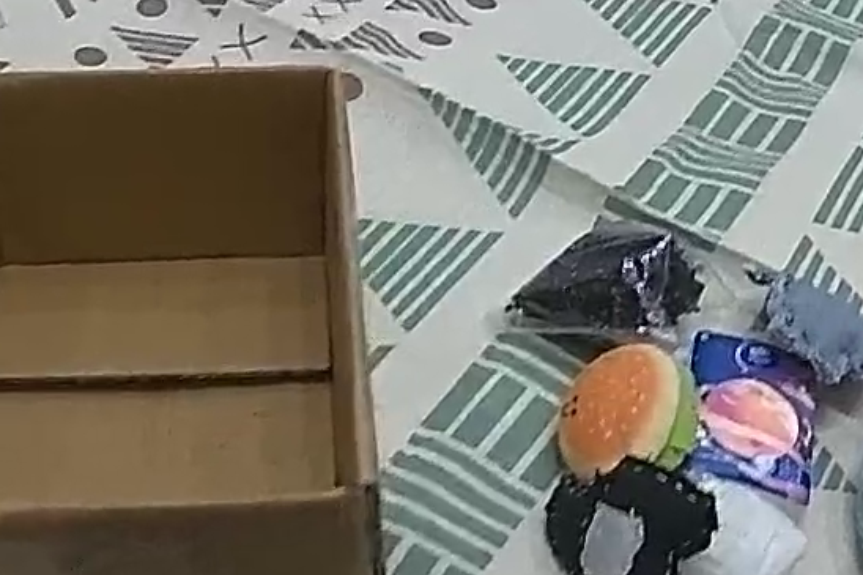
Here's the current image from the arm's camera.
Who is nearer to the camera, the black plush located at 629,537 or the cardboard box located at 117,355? The black plush
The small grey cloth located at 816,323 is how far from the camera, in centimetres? 43.3 centimetres
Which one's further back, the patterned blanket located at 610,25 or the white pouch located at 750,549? The patterned blanket
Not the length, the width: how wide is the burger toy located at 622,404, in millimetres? 48 millimetres
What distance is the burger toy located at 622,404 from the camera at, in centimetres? 40.1 centimetres
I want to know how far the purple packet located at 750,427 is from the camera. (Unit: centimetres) 41.6 centimetres
